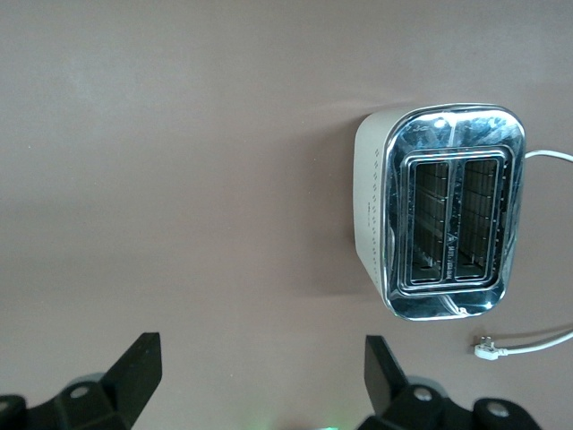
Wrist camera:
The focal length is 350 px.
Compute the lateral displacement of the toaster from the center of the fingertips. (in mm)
189 right
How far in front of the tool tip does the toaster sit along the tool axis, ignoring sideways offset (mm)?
220
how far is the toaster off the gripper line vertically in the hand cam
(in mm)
25 up
